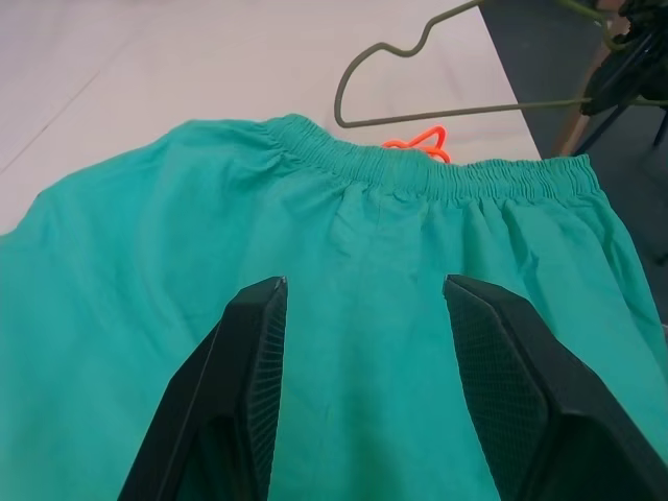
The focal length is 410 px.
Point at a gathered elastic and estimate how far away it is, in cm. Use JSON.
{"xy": [402, 171], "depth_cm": 25.3}
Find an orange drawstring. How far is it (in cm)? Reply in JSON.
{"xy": [436, 130], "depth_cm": 28.8}
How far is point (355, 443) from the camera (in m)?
0.154
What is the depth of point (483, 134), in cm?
31.8
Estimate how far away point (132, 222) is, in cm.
23.0
